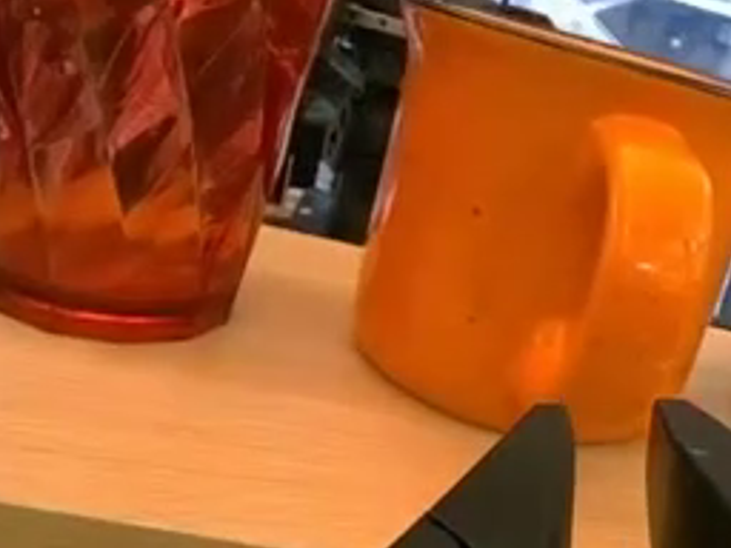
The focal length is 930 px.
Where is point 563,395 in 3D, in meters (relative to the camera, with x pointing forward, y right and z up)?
(0.209, 0.046, -0.028)

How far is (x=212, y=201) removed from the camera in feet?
0.791

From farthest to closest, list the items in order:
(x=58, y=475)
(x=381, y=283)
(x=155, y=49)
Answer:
(x=381, y=283) > (x=155, y=49) > (x=58, y=475)

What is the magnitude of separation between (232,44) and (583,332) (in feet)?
0.348

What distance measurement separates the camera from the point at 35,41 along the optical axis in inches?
8.63

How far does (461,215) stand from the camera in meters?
0.221

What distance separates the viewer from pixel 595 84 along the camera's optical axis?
199 mm

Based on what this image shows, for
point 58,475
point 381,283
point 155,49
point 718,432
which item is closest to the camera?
point 718,432

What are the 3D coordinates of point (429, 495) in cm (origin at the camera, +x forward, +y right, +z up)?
(20.0, 1.4, -4.8)

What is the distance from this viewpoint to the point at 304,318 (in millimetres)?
283

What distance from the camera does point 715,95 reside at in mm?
199

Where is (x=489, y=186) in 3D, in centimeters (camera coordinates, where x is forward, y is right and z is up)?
(21.5, 3.0, 2.0)

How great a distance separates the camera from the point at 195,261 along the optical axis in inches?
9.67

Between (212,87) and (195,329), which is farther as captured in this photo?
(195,329)

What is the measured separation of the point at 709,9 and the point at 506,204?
11.089 ft

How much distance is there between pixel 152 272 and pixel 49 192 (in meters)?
0.030

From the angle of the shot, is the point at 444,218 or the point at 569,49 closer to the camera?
the point at 569,49

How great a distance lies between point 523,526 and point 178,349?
184mm

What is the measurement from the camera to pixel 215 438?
0.206m

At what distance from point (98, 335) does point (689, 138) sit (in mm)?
150

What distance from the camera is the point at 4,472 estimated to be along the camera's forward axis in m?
0.178

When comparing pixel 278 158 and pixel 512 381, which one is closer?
pixel 512 381

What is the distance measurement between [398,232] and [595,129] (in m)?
0.062
